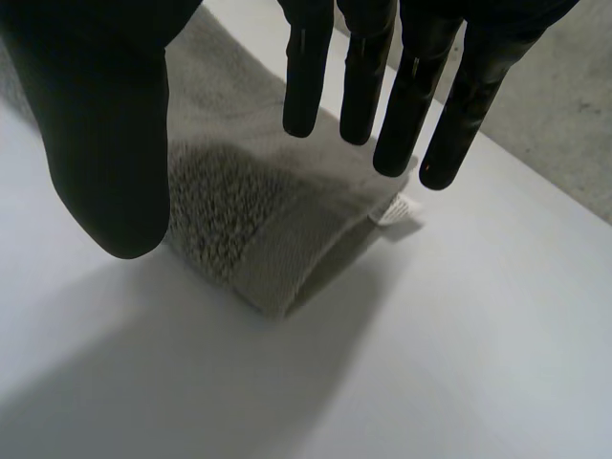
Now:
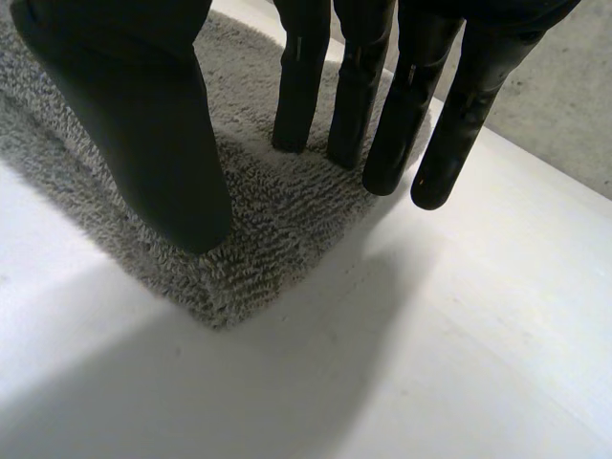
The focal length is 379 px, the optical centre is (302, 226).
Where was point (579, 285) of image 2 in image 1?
[475, 239]
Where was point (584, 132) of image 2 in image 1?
[511, 100]
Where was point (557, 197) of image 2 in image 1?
[478, 161]
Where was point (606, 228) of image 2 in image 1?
[517, 191]
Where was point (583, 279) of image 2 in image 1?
[481, 234]
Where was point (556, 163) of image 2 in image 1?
[485, 130]
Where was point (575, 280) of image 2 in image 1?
[472, 234]
